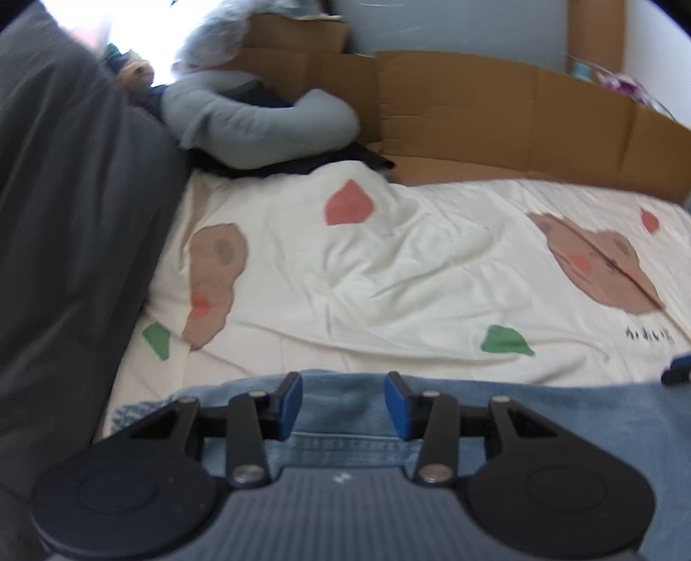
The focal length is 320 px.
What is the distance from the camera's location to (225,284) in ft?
1.096

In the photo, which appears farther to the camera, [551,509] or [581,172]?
[581,172]

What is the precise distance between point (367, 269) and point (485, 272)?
0.425 feet

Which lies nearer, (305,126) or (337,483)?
(337,483)

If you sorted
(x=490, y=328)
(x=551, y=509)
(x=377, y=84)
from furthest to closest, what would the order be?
(x=377, y=84), (x=490, y=328), (x=551, y=509)

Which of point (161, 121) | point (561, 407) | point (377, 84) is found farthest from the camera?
point (377, 84)

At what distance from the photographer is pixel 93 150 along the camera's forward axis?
0.795ft

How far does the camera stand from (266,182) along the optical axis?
38.7cm

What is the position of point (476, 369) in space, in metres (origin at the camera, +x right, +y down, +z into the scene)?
(0.115, 0.062, 0.262)

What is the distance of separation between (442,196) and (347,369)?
11.37 inches

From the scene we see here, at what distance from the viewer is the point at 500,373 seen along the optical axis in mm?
254

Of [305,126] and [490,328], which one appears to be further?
[305,126]

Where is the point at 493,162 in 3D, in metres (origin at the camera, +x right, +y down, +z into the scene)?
(0.275, -0.252, 0.513)

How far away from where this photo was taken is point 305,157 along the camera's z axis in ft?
1.327

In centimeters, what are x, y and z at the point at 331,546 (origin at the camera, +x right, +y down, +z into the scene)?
(-0.2, 4.0, 4.1)

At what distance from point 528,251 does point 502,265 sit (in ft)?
0.160

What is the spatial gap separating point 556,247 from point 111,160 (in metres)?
0.538

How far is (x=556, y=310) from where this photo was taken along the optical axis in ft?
0.923

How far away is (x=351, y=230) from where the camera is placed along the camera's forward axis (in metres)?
0.356

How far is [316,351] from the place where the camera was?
28.1 cm

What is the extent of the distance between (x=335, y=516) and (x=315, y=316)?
0.838ft

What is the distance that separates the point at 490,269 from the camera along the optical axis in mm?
329

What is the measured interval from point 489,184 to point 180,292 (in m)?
0.455
